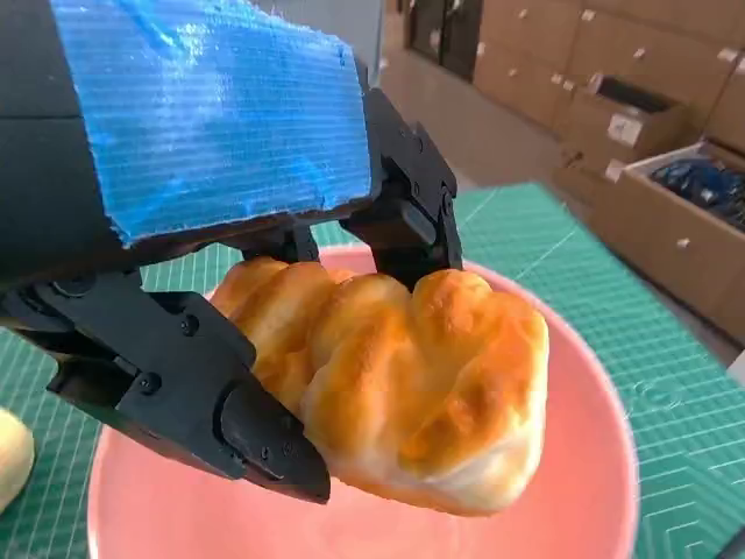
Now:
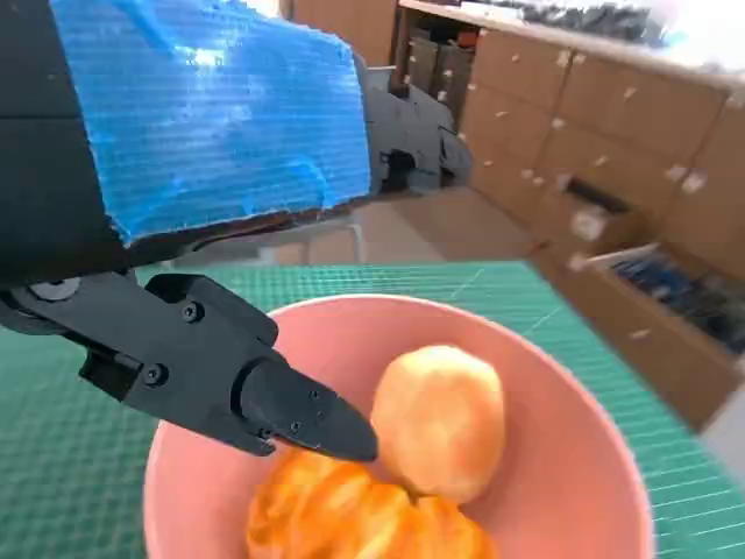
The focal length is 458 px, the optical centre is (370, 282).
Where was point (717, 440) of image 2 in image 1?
out of view
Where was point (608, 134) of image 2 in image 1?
[646, 21]
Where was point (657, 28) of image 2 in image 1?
out of view
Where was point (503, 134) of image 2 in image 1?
[527, 36]
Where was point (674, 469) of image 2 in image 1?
[692, 400]
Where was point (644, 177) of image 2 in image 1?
[689, 67]
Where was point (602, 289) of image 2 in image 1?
[640, 199]
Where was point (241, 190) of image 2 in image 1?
on the gripper
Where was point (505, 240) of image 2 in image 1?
[535, 155]
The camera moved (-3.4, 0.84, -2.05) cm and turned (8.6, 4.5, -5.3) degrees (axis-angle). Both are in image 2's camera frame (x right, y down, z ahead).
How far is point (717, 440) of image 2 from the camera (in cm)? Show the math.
Match in image 1: out of view, so can't triangulate
Estimated depth: about 96.1 cm
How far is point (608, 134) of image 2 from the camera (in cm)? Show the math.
Match in image 1: (646, 21)
Lens distortion: small
Without the rotation = (646, 21) rotated by (-8.6, -4.5, 5.3) degrees = (601, 136)
Shift in x = 601 - 608 = -7 px, too small to triangulate
Estimated depth: about 180.1 cm
